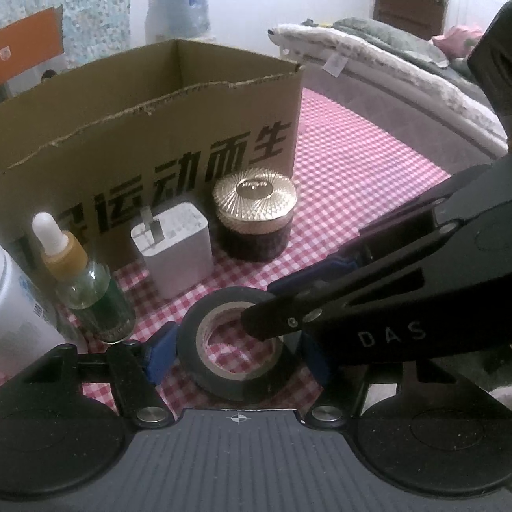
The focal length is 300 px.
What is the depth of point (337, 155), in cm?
28.9
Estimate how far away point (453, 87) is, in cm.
38.0
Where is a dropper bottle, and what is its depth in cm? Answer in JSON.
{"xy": [89, 288], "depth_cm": 13.1}
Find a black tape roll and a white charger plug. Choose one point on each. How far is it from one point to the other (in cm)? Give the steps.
Black tape roll: pixel (235, 378), depth ≈ 13.6 cm
White charger plug: pixel (176, 252), depth ≈ 16.3 cm
Offset across the image ≈ 7.0 cm
Depth offset = 16.3 - 13.6 = 2.7 cm
Total distance = √(offset across the image² + depth offset²) = √(7.0² + 2.7²) = 7.5 cm
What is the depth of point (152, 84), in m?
0.299
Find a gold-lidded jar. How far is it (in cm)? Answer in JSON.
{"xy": [255, 209], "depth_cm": 17.8}
